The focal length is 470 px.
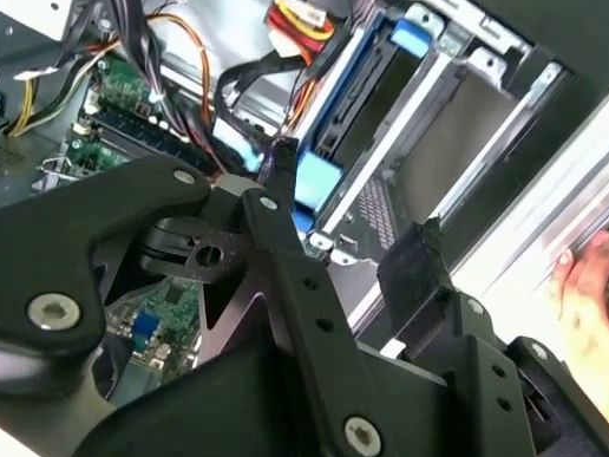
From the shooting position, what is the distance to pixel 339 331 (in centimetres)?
7.9

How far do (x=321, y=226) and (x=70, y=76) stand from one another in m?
0.240

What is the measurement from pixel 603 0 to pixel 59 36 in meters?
0.227

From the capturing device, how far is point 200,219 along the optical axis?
10.0 cm

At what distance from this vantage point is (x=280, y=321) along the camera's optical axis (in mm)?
80

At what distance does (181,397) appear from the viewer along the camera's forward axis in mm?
63

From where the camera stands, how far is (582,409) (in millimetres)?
96

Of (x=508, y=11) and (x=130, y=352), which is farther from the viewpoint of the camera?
(x=130, y=352)

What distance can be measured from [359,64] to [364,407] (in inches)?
7.47

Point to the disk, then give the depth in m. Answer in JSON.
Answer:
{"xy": [351, 95], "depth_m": 0.226}

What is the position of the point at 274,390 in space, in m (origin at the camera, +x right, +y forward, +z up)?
(-0.005, 0.071, -0.025)

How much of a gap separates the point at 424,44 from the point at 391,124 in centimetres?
4.1

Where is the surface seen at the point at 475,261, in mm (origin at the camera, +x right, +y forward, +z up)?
(164, 445, -32)

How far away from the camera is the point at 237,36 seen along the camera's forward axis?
1.169 ft

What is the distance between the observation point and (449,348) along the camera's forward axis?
0.336 ft

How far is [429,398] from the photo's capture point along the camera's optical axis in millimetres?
84

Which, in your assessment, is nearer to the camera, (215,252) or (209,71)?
(215,252)

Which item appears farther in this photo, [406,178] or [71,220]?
[406,178]
